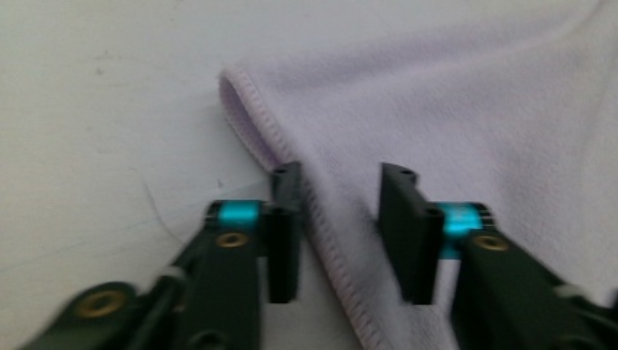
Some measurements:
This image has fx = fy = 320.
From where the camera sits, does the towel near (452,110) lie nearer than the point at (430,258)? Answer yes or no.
no
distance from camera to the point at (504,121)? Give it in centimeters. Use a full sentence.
The range from the camera to the point at (504,121) is 16.2cm.
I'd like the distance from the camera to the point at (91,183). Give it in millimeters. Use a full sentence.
In this image, the depth of the point at (91,183) is roughly 103mm.
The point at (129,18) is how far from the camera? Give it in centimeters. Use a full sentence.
The distance from the camera to the point at (129,18) is 14.8cm.
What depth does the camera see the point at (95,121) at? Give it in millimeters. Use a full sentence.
Looking through the camera, the point at (95,121) is about 115mm away.
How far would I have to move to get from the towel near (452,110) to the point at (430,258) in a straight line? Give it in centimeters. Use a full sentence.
The 3D distance between the towel near (452,110) and the point at (430,258) comes to 10.4cm.
